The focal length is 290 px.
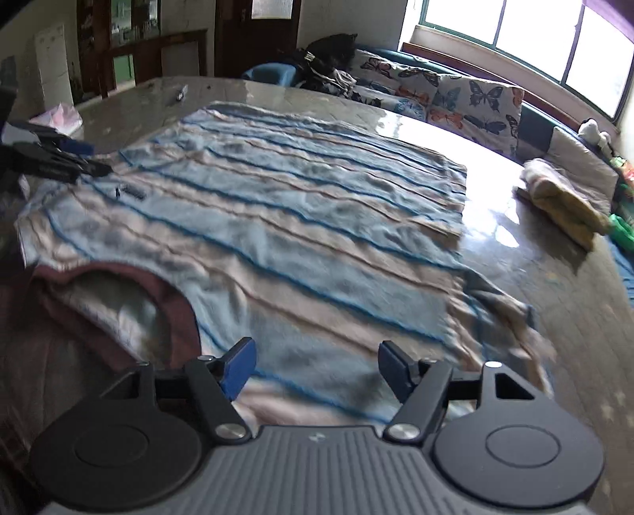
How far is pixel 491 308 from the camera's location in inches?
7.38

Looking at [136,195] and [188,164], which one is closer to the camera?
[136,195]

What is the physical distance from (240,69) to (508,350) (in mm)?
2852

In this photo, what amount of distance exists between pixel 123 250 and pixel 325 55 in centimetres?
191.4

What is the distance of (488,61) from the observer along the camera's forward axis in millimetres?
1615

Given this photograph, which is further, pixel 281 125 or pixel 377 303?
pixel 281 125

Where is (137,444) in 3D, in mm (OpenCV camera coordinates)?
(-38, 36, 46)

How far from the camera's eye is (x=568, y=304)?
0.726ft

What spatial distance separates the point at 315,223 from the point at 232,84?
53.2 centimetres

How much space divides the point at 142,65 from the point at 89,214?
10.733 feet

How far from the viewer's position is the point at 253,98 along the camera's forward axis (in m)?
0.480

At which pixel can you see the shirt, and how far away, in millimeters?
[277, 206], 251 millimeters

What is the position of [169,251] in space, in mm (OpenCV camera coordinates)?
(-109, -17, 200)

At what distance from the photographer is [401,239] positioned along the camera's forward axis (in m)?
0.234

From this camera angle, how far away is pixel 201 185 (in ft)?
0.887

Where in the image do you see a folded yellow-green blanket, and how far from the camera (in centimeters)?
(563, 198), 30.0 centimeters

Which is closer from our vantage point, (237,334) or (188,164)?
(237,334)

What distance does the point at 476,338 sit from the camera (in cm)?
17.5

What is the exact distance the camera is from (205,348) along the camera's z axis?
0.154m
